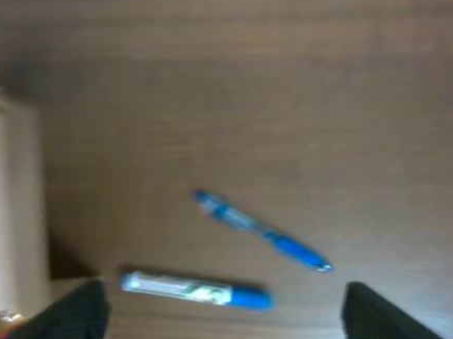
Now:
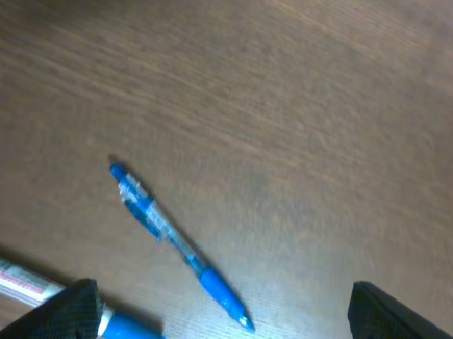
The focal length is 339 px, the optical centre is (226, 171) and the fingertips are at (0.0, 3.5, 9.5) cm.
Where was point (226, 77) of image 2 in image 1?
[244, 111]
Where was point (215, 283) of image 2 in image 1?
[290, 247]
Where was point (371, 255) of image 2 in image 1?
[398, 188]
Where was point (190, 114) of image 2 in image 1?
[230, 143]
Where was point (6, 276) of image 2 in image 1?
[160, 281]
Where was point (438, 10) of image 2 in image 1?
[371, 0]
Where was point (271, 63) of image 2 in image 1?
[268, 89]
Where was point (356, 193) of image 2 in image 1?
[368, 149]
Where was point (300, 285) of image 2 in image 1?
[356, 228]
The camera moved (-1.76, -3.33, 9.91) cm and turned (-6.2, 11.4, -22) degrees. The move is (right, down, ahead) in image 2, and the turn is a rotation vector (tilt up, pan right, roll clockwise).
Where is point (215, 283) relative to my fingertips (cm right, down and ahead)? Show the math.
Match in image 1: (290, 247)
Lens distortion: small
Without the rotation = (290, 247) rotated by (6.2, -11.4, 22) degrees = (198, 215)
Shift in y = 215 - 283 = -68 px
Pixels from centre = 215 - 171 = 44 px
Depth = (focal length * move down - pixels from centre * move ahead) / shift = (339 * (-3.33) - 44 * 9.91) / (-68) = (-1128.87 - 436.04) / (-68) = -1564.91 / (-68) = 23.0 cm
Right of the camera = (x - centre x) * depth / focal length = (215 - 226) * 23.0 / 339 = -0.7 cm
Down from the camera = (y - centre y) * depth / focal length = (283 - 171) * 23.0 / 339 = 7.6 cm
From the fingertips = (right, down, depth) - fingertips = (-0.7, 7.6, 23.0) - (0.0, 3.5, 9.5) = (-0.7, 4.1, 13.5) cm
Is that point where the fingertips would close? no
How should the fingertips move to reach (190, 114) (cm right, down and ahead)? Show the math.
Match in image 1: (230, 143)
Lens distortion: small
Without the rotation = (230, 143) rotated by (6.2, -11.4, 22) degrees = (181, 96)
Shift in y = 96 - 114 = -18 px
Pixels from centre = 96 - 171 = -75 px
Depth = (focal length * move down - pixels from centre * move ahead) / shift = (339 * (-3.33) - (-75) * 9.91) / (-18) = (-1128.87 - (-743.25)) / (-18) = -385.62 / (-18) = 21.4 cm
Right of the camera = (x - centre x) * depth / focal length = (190 - 226) * 21.4 / 339 = -2.3 cm
Down from the camera = (y - centre y) * depth / focal length = (114 - 171) * 21.4 / 339 = -3.6 cm
From the fingertips = (right, down, depth) - fingertips = (-2.3, -3.6, 21.4) - (0.0, 3.5, 9.5) = (-2.3, -7.1, 11.9) cm
Is that point where the fingertips would close? no
